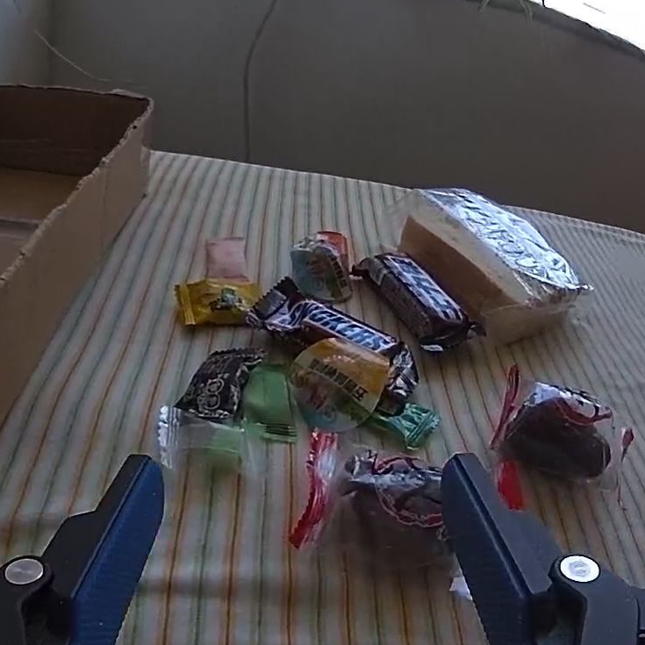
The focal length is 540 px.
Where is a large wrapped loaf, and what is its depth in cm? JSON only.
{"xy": [491, 263], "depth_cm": 27.9}
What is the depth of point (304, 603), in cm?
15.5
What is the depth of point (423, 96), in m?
0.693
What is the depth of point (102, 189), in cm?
23.6
